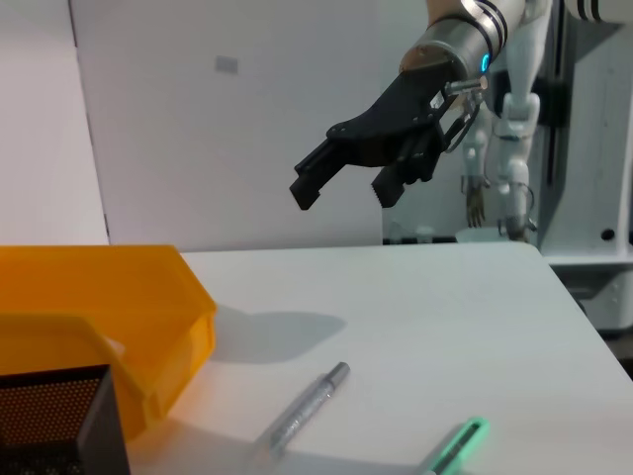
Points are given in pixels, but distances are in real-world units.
The straight-line distance between the spot at pixel (256, 342) and the spot at pixel (612, 198) is 171.9 cm.
The scene depth at the spot at pixel (593, 120) is 188.7 cm.
The distance from the camera to the spot at pixel (282, 377) is 52.8 cm.
The estimated depth of the spot at pixel (612, 198) from the camera is 195.3 cm.
The scene depth at the spot at pixel (360, 404) is 48.2 cm.
The distance separating the spot at pixel (282, 377) and the spot at pixel (476, 157) is roughly 199.8 cm.
The distance from the spot at pixel (36, 36) to the spot at pixel (593, 120) is 168.4 cm.
The spot at pixel (476, 157) appears at a camera distance of 235.7 cm.
